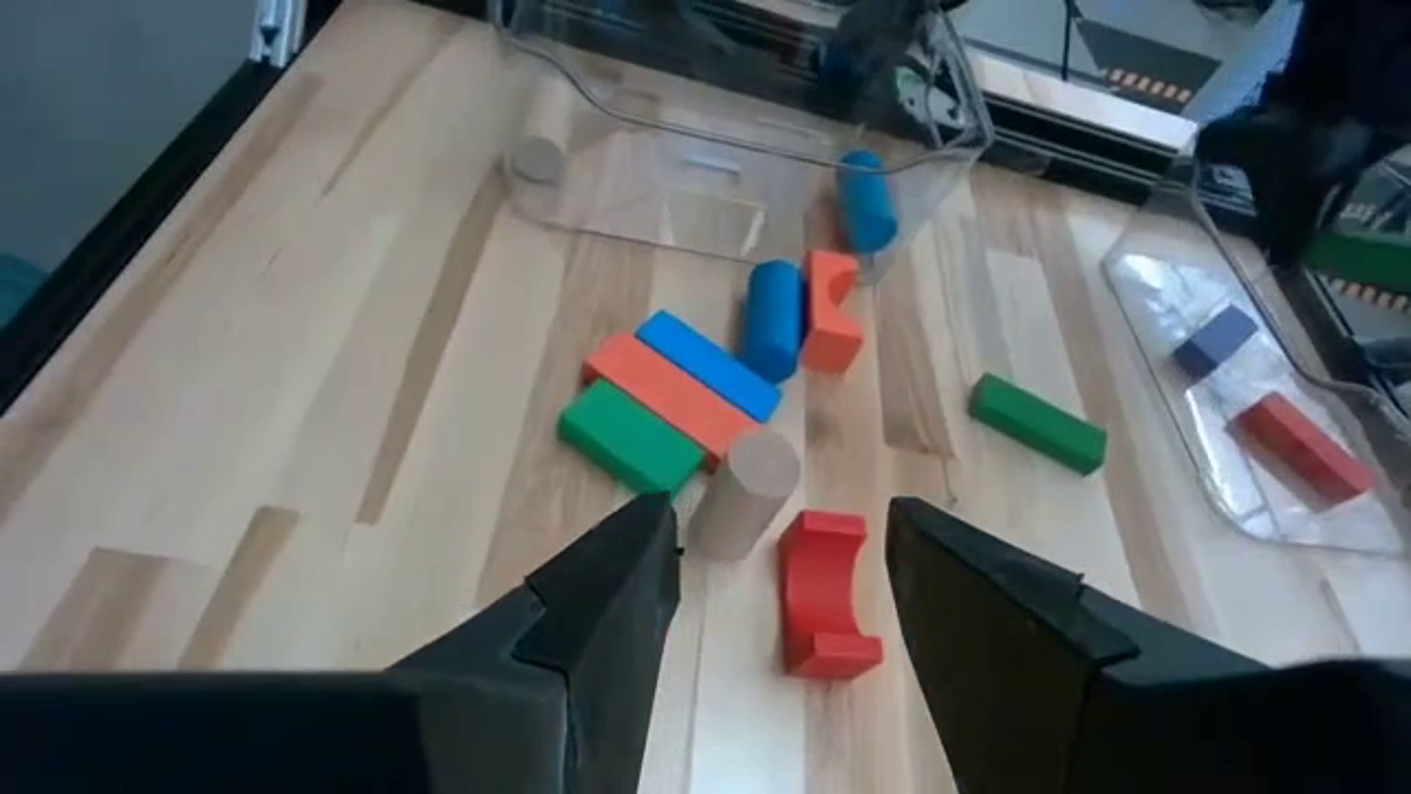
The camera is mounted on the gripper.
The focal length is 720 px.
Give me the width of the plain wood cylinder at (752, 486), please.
1.1 inches
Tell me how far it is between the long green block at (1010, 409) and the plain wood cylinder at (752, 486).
7.6 inches
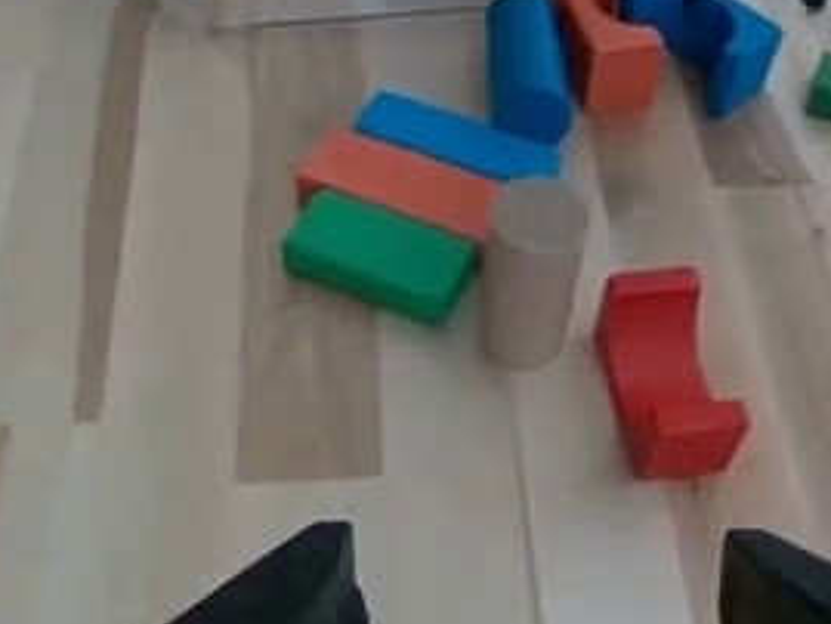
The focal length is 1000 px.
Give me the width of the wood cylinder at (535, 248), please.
1.1 inches
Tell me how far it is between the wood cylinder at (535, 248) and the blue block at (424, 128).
4.4 inches
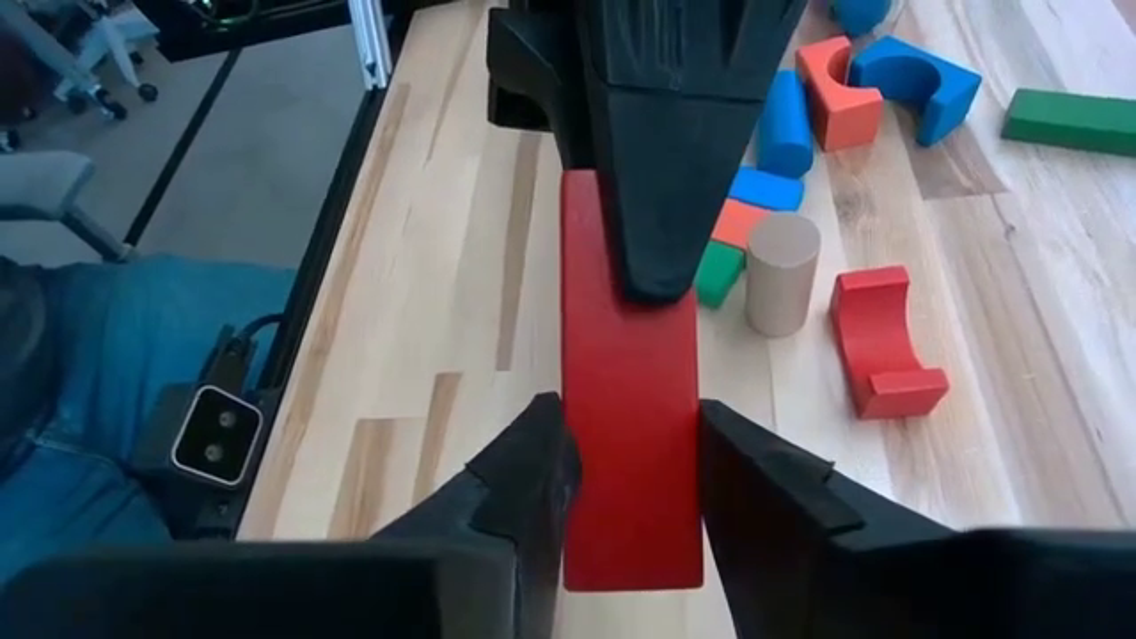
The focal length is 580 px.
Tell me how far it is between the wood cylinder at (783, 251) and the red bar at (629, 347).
6.4 inches
